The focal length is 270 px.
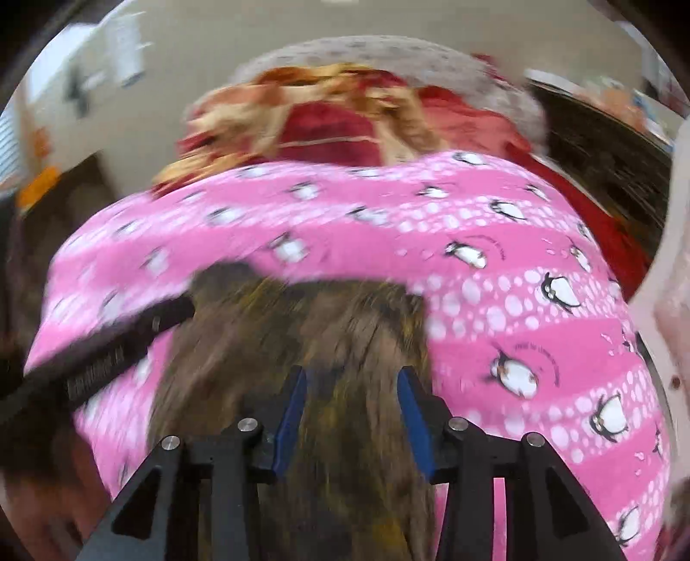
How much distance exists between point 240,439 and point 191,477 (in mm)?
22

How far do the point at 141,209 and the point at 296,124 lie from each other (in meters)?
0.444

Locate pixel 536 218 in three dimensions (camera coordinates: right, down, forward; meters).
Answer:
(0.261, -0.118, 0.284)

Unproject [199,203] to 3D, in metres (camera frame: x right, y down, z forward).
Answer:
(-0.226, -0.154, 0.344)

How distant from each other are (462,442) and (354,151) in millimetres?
684

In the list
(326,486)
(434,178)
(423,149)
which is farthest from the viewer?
(423,149)

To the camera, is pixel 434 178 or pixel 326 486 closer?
pixel 326 486

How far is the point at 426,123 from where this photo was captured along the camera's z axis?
60.4cm

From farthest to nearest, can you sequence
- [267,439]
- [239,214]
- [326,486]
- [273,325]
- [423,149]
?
[423,149], [239,214], [273,325], [326,486], [267,439]

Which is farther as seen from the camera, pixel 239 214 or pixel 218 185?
pixel 218 185

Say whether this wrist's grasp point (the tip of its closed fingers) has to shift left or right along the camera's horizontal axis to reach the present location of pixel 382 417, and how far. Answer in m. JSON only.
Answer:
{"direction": "right", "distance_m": 0.026}

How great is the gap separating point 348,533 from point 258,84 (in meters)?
0.895

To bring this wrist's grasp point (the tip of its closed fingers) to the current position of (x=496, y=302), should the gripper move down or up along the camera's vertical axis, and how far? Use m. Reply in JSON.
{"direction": "up", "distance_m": 0.038}

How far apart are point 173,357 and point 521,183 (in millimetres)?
533

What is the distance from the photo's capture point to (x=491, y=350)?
0.715 ft

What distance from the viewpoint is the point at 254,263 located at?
26.7cm

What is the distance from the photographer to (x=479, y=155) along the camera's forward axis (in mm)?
372

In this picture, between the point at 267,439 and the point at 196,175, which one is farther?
the point at 196,175

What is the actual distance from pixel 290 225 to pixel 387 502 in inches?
11.59

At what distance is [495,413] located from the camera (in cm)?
18.6

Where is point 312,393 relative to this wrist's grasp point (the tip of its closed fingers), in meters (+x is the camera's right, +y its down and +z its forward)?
(-0.029, 0.036, 0.076)

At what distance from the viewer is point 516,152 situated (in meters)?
0.514

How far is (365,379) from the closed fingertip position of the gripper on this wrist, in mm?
80

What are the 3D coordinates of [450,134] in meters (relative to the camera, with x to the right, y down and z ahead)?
(0.295, -0.484, 0.604)

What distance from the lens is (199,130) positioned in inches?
19.96

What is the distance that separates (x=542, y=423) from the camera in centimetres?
16.6

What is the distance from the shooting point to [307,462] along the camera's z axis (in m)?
0.173
